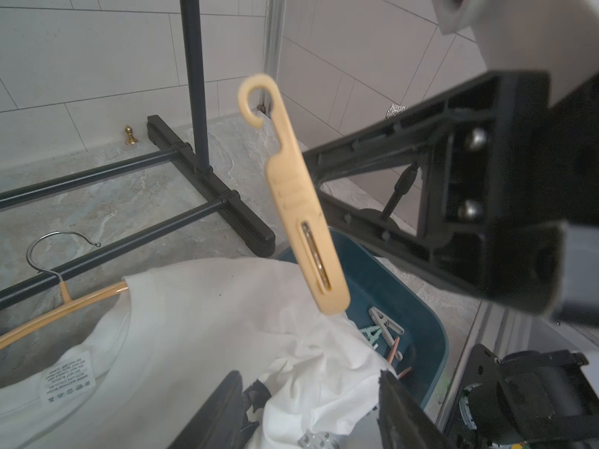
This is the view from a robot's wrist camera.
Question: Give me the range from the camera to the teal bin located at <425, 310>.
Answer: The camera is 34.5 cm from the teal bin located at <425, 310>.

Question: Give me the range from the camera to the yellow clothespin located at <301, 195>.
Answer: The camera is 8.3 cm from the yellow clothespin located at <301, 195>.

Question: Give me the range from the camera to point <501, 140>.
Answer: The camera is 7.7 cm from point <501, 140>.

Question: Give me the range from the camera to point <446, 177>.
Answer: The camera is 8.7 cm from point <446, 177>.

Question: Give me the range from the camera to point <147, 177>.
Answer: The camera is 47.9 cm from point <147, 177>.

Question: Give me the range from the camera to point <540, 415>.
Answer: The camera is 22.8 cm from point <540, 415>.

